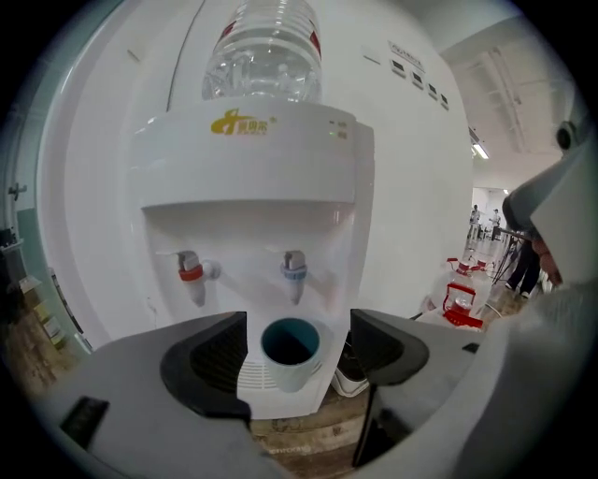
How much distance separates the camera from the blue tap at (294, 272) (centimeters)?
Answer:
approximately 13.3 cm
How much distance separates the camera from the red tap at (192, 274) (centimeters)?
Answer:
approximately 11.7 cm
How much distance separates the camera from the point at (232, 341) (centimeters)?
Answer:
approximately 6.3 cm
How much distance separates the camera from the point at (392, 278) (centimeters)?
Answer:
approximately 56.2 cm
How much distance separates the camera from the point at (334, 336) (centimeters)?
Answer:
approximately 20.5 cm
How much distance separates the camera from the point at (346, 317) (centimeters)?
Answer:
approximately 19.6 cm
